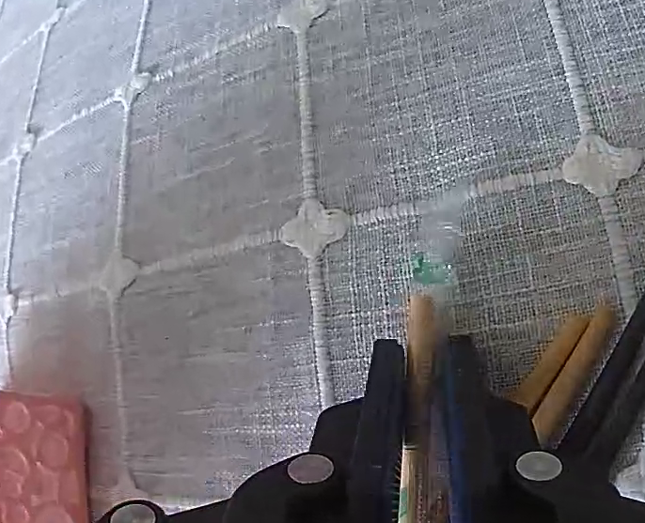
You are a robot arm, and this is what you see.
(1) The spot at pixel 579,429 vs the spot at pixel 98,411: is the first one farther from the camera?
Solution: No
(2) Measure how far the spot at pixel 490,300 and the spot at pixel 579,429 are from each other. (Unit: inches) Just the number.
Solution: 1.3
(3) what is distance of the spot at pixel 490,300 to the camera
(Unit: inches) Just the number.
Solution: 4.8
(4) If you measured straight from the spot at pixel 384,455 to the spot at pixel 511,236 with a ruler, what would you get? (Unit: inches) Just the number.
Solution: 2.3
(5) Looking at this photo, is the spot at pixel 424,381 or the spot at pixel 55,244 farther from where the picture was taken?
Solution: spot at pixel 55,244
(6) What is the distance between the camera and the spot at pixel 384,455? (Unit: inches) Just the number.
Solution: 3.4
